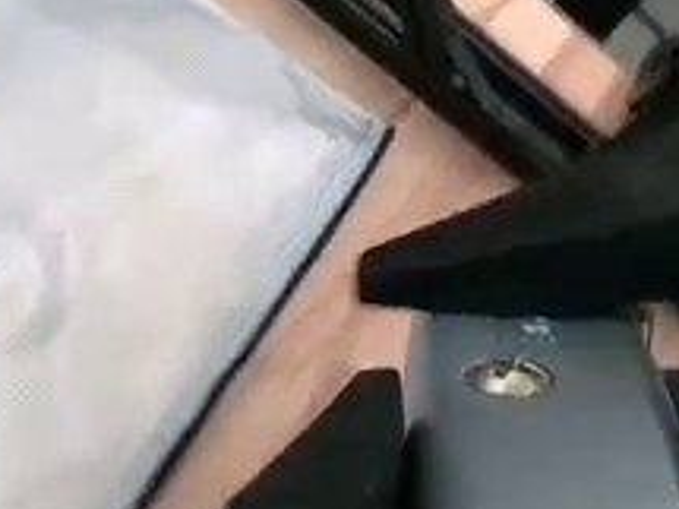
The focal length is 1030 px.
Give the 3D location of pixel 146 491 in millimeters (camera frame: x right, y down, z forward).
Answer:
(-73, 92, 411)

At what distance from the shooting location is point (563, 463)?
0.08 m

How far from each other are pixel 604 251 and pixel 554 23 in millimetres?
646

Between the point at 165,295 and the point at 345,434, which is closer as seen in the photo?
the point at 345,434

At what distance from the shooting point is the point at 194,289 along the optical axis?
471 millimetres

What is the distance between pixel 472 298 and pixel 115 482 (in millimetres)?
308

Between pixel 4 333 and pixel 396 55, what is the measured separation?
29.6cm

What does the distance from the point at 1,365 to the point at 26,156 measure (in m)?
0.11

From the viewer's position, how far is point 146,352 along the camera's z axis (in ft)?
1.45

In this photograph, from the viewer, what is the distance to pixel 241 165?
0.53 m

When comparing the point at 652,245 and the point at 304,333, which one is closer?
the point at 652,245

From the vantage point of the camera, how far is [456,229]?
0.419 feet

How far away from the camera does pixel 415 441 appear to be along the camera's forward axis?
3.62 inches

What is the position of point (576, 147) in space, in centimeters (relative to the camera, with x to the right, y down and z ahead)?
(14.8, -6.7, 63.1)

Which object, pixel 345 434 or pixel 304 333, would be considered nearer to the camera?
pixel 345 434

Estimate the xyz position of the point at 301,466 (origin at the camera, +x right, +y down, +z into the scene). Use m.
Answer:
(-0.003, 0.017, 0.082)

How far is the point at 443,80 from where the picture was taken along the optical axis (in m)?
0.61

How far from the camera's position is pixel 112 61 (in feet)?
1.74

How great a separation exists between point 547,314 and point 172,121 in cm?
42.0

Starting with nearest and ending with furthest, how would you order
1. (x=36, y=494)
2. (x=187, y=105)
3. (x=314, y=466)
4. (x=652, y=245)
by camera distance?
(x=314, y=466) → (x=652, y=245) → (x=36, y=494) → (x=187, y=105)

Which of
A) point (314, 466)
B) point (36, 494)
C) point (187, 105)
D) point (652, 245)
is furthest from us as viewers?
point (187, 105)

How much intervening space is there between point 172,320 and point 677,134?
350mm

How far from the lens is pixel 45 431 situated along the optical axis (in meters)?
0.41
